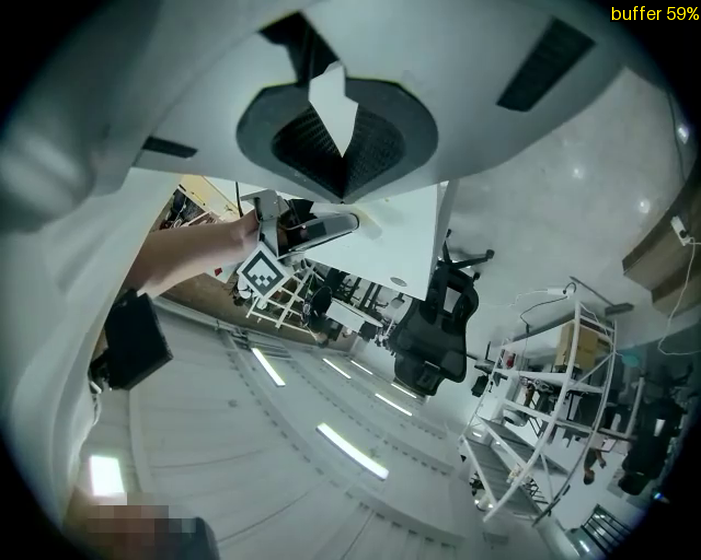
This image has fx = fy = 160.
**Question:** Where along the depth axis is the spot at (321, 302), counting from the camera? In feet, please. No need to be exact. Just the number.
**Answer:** 8

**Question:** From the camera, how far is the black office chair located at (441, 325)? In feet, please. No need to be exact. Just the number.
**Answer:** 3

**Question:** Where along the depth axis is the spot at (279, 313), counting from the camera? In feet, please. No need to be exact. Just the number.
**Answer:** 15

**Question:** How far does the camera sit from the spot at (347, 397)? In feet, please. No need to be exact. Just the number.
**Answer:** 14

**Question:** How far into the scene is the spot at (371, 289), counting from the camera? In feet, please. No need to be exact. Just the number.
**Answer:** 8

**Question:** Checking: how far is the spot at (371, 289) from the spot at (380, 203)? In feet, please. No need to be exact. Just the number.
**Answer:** 8

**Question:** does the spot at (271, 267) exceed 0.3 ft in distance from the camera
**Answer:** yes

